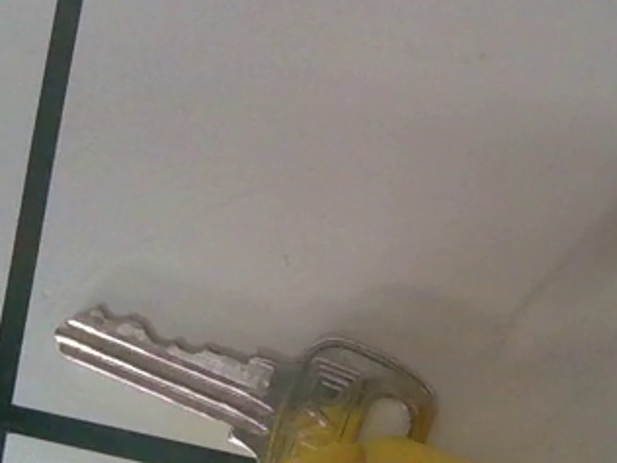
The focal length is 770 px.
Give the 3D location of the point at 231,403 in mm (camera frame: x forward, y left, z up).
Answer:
(107, 10, -23)

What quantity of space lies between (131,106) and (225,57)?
0.60 inches

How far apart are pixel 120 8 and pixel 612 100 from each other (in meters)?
0.070

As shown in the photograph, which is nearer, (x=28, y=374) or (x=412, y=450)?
(x=412, y=450)

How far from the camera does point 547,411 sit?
0.328 feet

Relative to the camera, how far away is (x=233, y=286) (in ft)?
0.353

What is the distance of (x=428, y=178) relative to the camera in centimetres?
10.3

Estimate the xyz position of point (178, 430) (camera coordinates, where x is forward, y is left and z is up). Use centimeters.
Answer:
(10.9, 1.8, -2.8)

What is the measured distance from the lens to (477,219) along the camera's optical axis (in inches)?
4.00

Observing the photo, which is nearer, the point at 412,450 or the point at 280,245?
the point at 412,450

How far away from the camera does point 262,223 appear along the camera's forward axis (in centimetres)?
10.7

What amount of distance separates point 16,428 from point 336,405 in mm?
47

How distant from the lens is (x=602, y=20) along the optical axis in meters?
0.099

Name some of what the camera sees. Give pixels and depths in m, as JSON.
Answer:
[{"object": "key", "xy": [239, 385], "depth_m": 0.107}]

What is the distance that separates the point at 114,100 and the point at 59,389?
4.2 centimetres

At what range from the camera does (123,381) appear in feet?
0.362

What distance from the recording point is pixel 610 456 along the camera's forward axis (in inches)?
3.88
